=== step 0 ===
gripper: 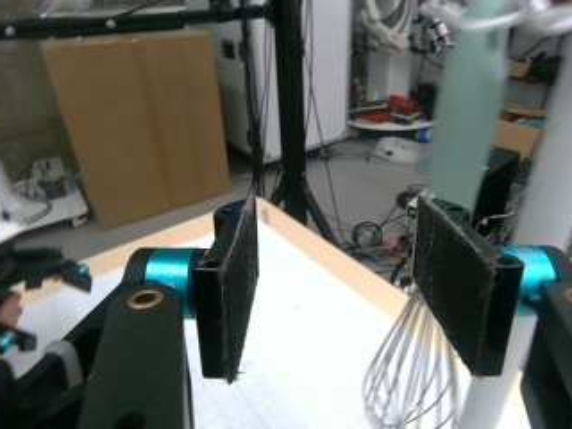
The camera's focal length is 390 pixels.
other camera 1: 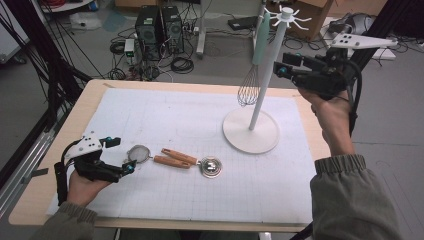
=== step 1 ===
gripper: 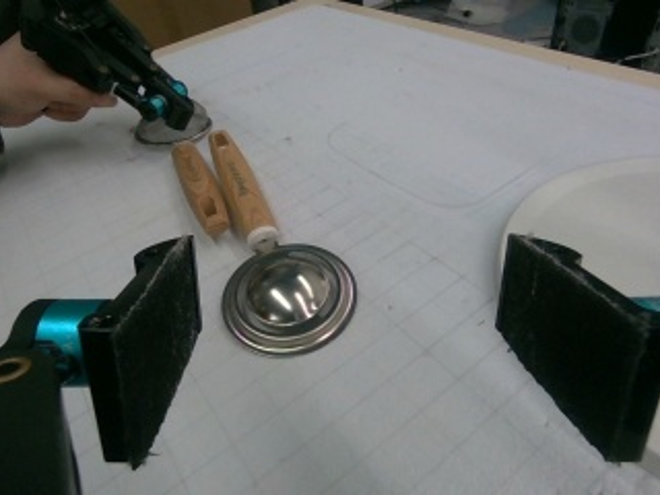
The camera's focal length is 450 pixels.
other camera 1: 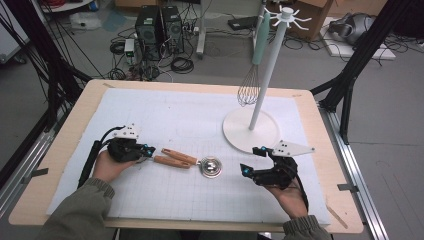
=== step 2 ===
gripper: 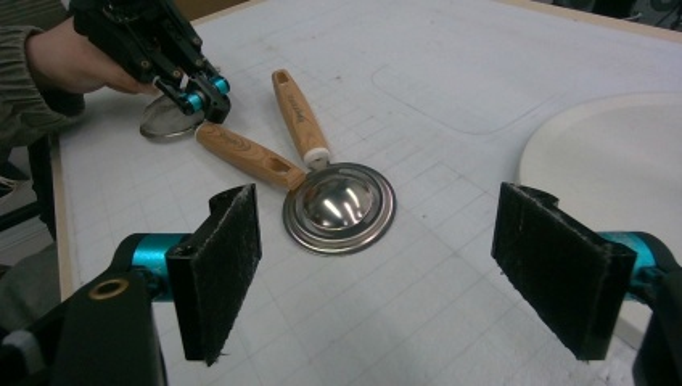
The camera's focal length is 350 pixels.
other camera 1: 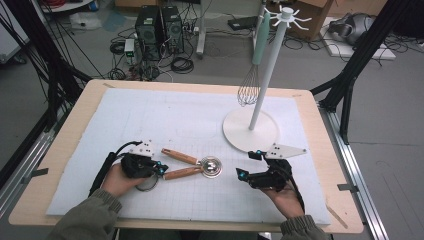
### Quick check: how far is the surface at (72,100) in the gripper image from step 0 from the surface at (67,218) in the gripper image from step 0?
0.70 meters

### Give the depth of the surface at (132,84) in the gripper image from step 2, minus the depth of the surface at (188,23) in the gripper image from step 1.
-1.49 meters

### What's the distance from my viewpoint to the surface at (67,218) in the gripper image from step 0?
2.12 meters

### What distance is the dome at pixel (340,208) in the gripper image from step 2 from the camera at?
0.22 meters

